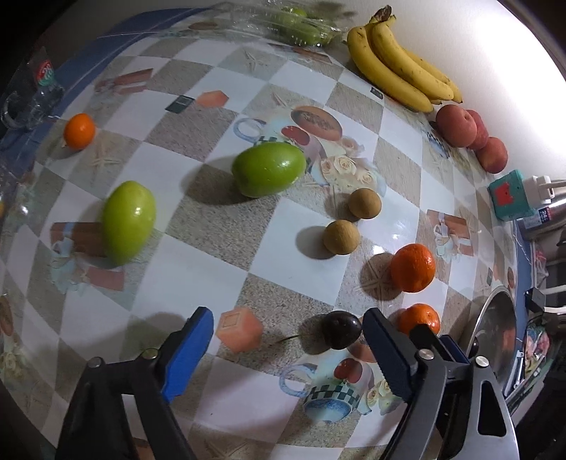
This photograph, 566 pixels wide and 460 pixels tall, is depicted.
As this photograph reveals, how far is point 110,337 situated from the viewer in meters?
0.109

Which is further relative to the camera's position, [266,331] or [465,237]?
[465,237]

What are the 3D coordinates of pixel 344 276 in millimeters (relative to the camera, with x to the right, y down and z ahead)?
(44, 21, 160)

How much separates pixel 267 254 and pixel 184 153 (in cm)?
10.6

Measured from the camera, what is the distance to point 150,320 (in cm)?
12.0

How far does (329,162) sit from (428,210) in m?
0.125

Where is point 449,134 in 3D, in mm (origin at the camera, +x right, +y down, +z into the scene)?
(251, -177, 229)

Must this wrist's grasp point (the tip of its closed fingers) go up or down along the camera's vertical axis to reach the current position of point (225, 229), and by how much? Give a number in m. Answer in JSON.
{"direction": "up", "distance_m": 0.048}

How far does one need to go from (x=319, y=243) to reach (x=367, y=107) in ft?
0.606

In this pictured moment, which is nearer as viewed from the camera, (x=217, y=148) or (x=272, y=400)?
(x=272, y=400)

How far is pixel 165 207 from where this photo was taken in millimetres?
138

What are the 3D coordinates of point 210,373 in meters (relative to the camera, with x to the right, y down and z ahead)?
(-0.051, 0.084, 0.123)

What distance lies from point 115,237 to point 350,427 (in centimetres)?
22.8

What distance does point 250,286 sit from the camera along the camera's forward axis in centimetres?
14.3

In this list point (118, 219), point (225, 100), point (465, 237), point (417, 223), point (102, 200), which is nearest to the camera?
point (118, 219)

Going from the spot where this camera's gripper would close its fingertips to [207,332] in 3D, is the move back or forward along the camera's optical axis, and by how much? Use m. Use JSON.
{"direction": "back", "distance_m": 0.028}

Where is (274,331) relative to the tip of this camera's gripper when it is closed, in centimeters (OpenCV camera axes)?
(-0.8, 2.1, 0.9)

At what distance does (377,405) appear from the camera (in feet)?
0.478

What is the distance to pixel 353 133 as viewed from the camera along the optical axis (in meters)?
0.191

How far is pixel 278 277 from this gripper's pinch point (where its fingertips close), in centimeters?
2.4

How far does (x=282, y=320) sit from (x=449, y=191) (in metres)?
0.258

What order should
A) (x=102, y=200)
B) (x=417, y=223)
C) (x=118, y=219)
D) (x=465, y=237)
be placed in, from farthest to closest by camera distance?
(x=465, y=237) → (x=417, y=223) → (x=102, y=200) → (x=118, y=219)

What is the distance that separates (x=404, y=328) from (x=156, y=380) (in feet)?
0.562

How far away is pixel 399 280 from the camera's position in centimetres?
15.1

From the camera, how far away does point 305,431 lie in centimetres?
12.8

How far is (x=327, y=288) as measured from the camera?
0.155 metres

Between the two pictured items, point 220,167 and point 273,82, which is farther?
point 273,82
